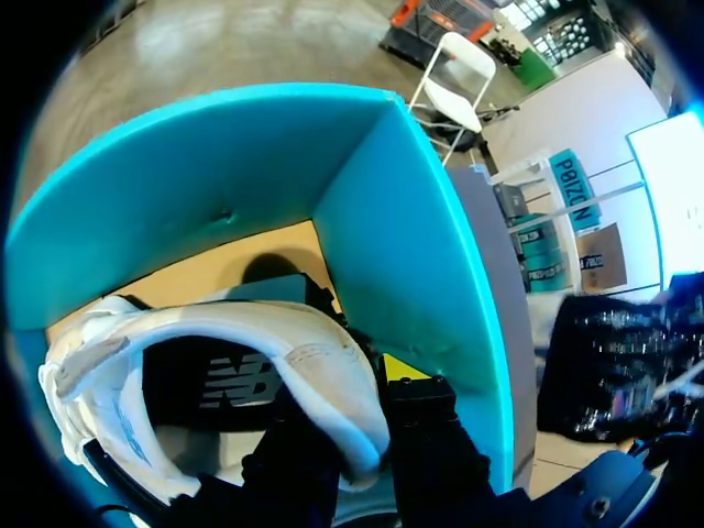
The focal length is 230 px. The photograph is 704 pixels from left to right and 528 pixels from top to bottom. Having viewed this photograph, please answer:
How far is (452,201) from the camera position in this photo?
0.238 feet

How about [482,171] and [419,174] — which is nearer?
[419,174]

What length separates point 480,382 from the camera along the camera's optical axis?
80 mm

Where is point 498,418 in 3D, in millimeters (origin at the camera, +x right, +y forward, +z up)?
(57, 73, -64)

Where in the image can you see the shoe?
[297, 341]

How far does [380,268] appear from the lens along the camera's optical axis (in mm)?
120

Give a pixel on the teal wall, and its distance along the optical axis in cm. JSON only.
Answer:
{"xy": [406, 241], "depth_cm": 9.5}

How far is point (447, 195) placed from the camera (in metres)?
0.072

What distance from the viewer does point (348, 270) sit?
155 mm

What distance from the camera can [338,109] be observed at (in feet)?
0.227

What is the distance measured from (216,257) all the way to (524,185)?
167.6cm

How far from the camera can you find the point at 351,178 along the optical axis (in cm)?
11.5

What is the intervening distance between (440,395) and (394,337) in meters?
0.054

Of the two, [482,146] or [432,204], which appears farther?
[482,146]

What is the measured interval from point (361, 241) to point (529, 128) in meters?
2.064

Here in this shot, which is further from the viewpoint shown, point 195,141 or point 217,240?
point 217,240

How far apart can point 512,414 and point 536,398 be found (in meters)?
0.444

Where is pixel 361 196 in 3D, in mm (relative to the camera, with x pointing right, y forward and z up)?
(-3, 113, 38)

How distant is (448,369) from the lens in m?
0.095
